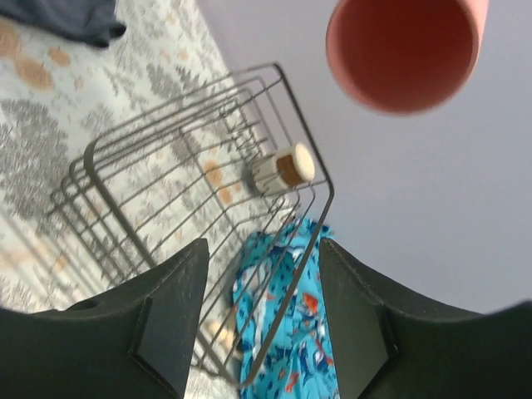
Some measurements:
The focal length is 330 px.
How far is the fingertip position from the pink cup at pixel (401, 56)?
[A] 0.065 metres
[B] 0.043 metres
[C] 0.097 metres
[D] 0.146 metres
D

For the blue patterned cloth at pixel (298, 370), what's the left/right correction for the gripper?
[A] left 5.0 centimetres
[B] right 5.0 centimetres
B

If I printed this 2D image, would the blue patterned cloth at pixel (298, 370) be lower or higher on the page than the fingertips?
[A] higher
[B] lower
B

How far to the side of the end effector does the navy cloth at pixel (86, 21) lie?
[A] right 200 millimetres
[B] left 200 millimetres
B

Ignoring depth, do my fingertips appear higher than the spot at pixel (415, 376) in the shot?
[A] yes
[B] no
A

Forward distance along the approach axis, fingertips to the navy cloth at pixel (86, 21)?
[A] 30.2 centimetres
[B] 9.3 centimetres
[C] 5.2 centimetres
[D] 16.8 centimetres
A

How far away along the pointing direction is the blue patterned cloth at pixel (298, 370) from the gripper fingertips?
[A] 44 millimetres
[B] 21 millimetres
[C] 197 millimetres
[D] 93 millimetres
A

